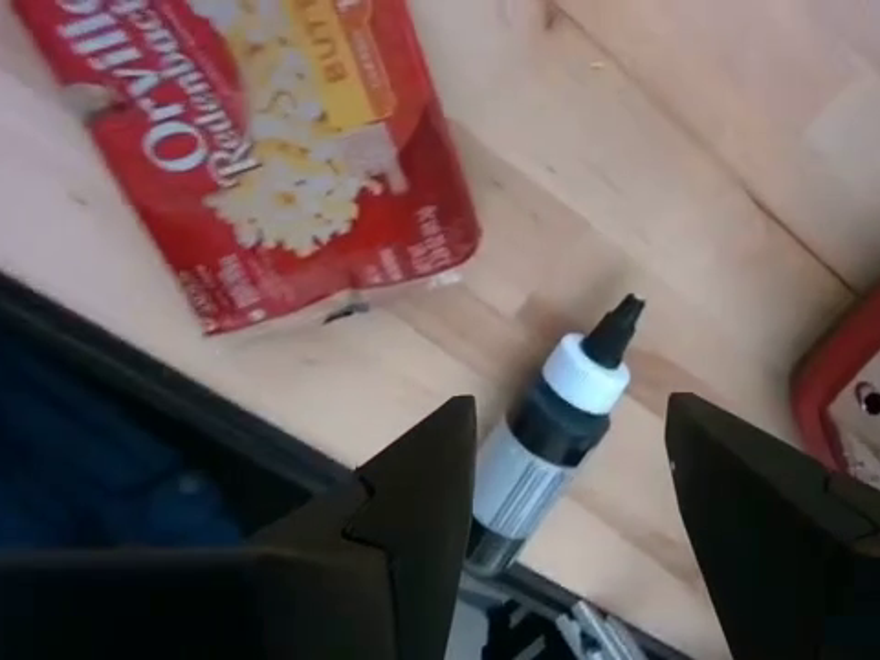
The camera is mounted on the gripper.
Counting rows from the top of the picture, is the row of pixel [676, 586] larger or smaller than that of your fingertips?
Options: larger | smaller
larger
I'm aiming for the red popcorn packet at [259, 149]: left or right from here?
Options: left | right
left
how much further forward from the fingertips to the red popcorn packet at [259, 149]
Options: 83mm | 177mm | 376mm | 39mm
83mm
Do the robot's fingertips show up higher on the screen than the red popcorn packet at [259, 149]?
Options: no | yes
no
